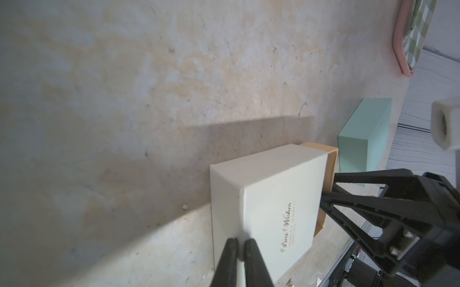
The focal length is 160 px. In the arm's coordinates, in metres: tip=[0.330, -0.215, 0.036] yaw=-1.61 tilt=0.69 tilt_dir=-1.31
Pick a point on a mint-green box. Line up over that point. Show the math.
Mint-green box: pixel (363, 135)
Spot straight below the gripper: (221, 227)
Offset right in the picture ≈ 0.201 m
Offset up in the picture ≈ 0.038 m
Picture right, in the arm's axes = (cos(yaw), sin(yaw)) = (cos(-1.61), sin(-1.61)) = (-0.039, -0.999)
Picture up, in the arm's axes = (-sin(yaw), cos(yaw)) = (0.999, -0.039)
Move = offset right * picture right + offset up * picture up = 0.201 * (-0.039, -0.999) + 0.038 * (0.999, -0.039) = (0.030, -0.202) m
Target = tip + move = (0.330, -0.215) + (0.030, -0.202) = (0.360, -0.417) m
Distance to move = sqrt(0.030^2 + (-0.202)^2) = 0.204 m
Lined up before moving (within 0.02 m)? 0.204 >= 0.02, so no
